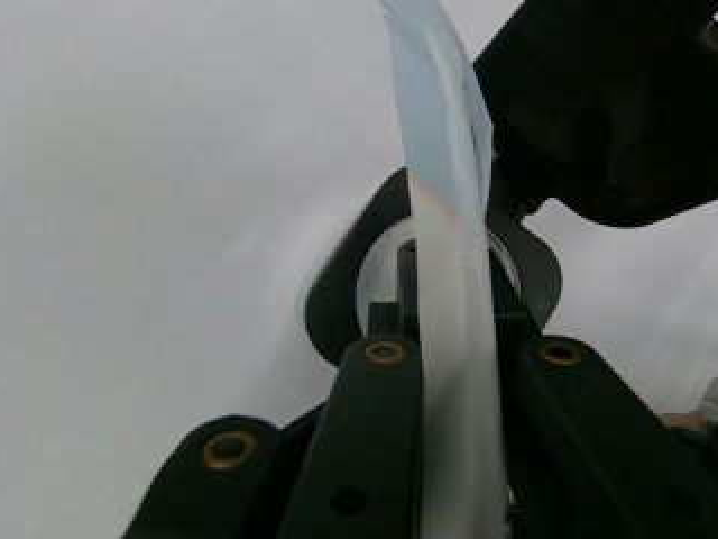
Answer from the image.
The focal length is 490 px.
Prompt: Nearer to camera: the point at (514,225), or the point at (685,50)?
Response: point at (685,50)

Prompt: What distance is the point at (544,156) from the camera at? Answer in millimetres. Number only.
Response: 148

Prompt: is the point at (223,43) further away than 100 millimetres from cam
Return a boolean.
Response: true

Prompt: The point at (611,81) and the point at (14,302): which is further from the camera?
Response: point at (14,302)

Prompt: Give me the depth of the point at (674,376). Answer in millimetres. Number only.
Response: 263

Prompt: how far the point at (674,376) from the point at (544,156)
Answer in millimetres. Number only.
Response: 193

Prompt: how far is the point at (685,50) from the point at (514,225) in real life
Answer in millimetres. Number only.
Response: 74

